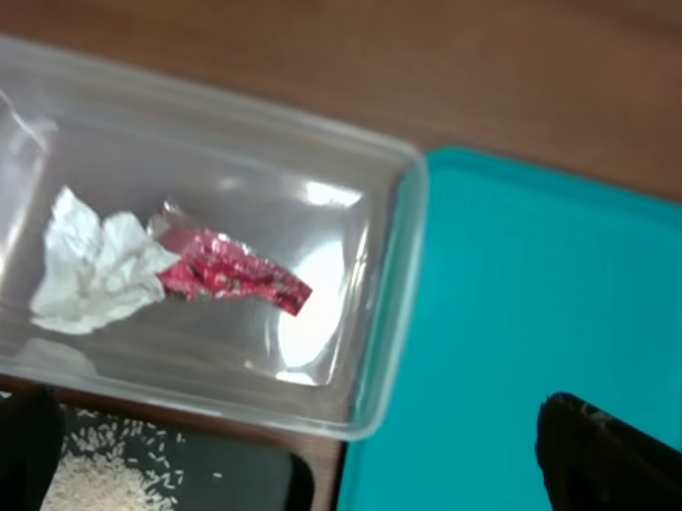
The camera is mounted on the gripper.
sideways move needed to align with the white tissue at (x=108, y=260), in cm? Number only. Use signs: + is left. +13.2
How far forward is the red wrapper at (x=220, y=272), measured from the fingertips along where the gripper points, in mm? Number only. 241
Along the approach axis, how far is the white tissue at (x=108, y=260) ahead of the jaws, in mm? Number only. 227
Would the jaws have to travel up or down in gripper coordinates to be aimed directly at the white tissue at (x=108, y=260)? down
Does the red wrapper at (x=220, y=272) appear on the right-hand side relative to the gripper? Nope
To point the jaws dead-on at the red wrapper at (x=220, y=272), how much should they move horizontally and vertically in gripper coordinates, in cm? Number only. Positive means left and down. (+5.9, +11.0)
